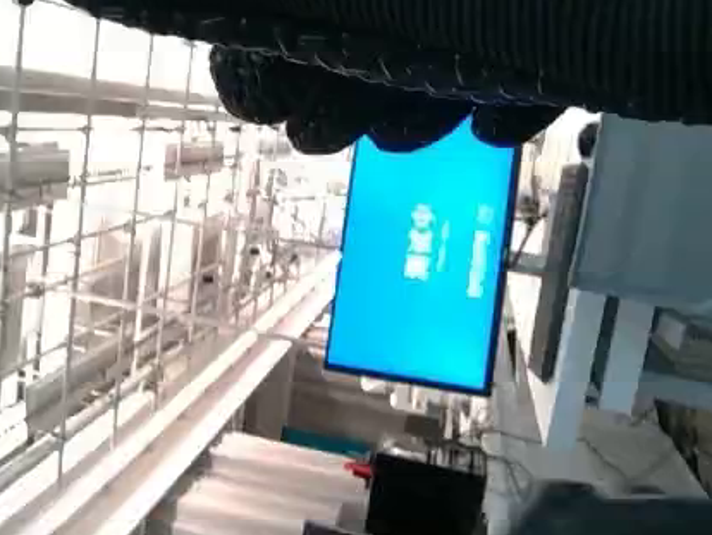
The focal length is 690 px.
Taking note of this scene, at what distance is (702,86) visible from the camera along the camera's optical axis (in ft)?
0.189

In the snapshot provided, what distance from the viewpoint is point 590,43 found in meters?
0.059

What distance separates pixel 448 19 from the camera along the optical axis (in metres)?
0.061

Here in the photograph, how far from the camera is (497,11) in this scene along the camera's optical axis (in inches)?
2.35

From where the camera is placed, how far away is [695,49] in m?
0.056

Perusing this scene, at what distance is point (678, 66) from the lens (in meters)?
0.057

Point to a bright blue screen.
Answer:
(430, 258)

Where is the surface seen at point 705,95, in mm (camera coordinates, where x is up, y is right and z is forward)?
(14, 29, 58)

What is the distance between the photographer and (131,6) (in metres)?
0.070

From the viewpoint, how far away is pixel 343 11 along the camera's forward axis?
0.209ft

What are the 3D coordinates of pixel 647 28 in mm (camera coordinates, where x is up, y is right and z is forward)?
(20, 24, 57)
